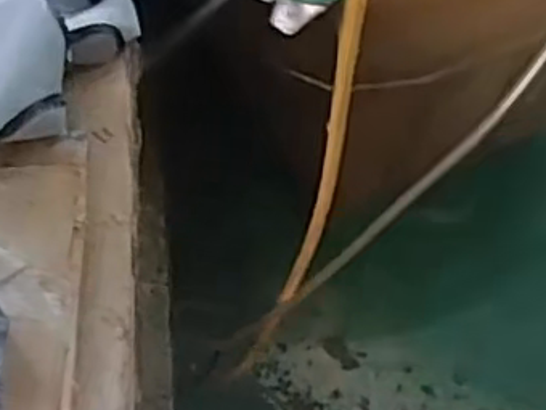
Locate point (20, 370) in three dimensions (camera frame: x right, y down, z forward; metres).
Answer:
(-0.194, 0.127, 0.685)

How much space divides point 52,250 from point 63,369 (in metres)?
0.105

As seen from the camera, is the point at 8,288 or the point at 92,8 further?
the point at 92,8

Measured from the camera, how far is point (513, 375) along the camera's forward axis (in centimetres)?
151.3

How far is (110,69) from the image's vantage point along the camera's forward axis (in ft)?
2.906

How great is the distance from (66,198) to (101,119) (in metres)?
0.122

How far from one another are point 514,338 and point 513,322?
0.091 ft

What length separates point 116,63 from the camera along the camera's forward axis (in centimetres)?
89.3

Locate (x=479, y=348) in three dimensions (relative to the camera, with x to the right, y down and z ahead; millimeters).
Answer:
(331, 233, 1537)

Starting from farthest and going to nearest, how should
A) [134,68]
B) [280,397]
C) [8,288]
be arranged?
[280,397] → [134,68] → [8,288]

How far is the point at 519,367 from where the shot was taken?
59.83 inches

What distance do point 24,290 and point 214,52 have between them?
2.709 ft

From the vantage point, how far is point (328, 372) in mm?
1505

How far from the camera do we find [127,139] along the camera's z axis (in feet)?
2.831

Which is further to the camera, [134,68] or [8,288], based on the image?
[134,68]

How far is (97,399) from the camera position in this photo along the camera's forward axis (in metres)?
0.696

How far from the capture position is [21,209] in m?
0.764

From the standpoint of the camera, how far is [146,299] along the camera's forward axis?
1387mm

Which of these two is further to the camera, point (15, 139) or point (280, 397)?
point (280, 397)

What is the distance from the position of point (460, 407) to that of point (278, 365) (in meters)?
0.290

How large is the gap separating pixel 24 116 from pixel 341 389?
2.912 ft

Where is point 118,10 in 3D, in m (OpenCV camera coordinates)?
(-0.154, -0.193, 0.905)

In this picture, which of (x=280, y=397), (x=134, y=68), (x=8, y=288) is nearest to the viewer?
(x=8, y=288)
